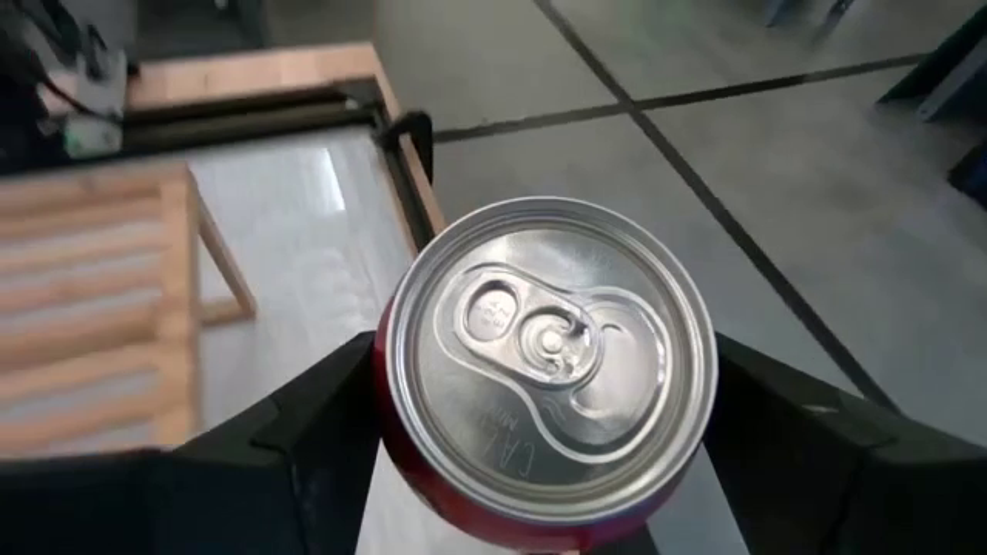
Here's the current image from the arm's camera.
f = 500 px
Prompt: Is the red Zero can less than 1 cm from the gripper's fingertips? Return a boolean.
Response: False

